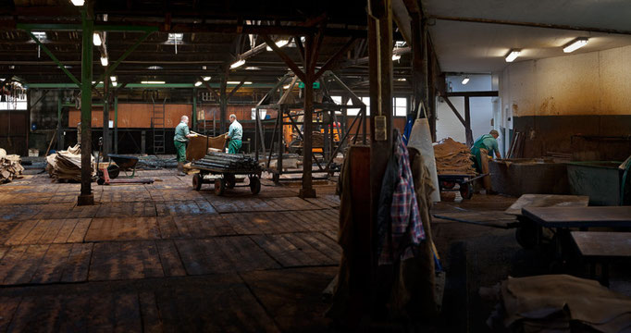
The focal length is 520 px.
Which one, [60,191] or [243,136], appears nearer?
[60,191]

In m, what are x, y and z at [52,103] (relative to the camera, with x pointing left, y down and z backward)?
(15.51, -3.73, -30.58)

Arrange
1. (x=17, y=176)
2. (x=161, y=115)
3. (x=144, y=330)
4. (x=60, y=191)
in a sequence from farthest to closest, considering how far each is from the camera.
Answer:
(x=161, y=115), (x=17, y=176), (x=60, y=191), (x=144, y=330)

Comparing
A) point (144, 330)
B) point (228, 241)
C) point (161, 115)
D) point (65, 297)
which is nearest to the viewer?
point (144, 330)

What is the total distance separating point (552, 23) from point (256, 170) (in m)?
7.06

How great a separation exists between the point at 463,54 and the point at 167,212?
9.57 meters

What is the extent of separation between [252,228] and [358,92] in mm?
23753

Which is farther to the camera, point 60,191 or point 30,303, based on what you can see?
point 60,191

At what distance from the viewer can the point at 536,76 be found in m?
15.1

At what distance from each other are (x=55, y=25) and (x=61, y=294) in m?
8.46

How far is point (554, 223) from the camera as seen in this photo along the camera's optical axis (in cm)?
523

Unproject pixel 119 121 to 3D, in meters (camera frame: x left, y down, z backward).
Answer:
(10.96, -2.51, -29.06)

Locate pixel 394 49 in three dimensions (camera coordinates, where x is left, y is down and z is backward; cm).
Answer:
(-240, -355, -1573)

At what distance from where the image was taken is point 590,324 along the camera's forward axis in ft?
10.8

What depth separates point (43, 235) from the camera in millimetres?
7227

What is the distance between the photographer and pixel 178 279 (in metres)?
5.13

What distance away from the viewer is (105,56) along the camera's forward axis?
53.2 feet

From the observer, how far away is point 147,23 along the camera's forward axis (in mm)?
10820

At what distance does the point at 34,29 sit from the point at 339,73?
11847mm

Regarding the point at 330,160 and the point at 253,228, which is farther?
the point at 330,160

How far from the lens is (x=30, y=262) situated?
5.75 m

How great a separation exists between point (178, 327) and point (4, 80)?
2549 centimetres

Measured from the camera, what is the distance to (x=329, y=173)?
14.8m
